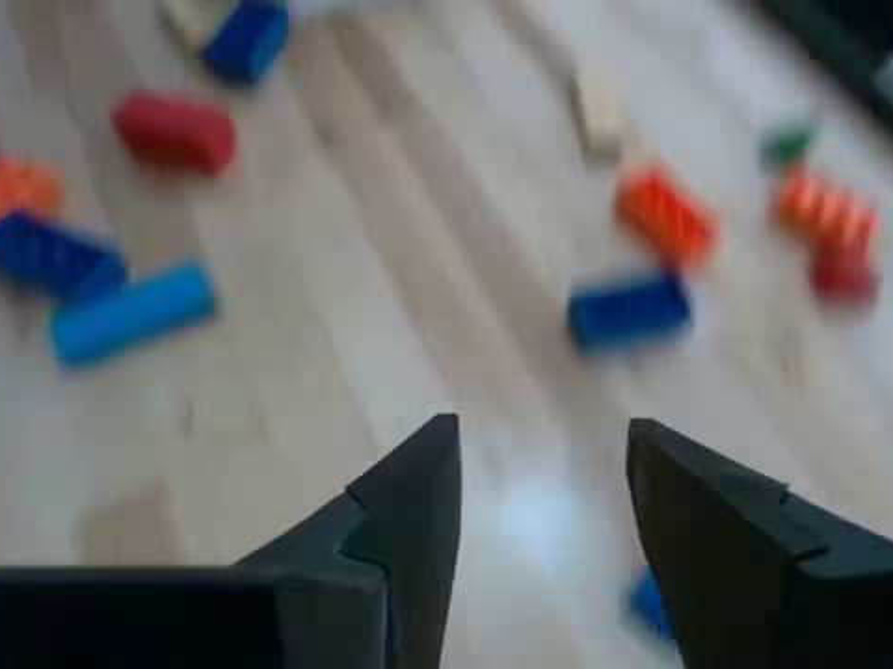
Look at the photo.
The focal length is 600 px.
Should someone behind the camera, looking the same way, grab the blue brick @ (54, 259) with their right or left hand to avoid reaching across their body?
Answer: left
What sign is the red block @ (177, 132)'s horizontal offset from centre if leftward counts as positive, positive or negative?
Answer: positive
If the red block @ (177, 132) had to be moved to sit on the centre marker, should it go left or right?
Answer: right
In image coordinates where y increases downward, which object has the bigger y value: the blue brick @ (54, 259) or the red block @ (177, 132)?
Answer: the blue brick
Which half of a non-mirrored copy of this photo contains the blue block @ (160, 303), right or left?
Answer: left
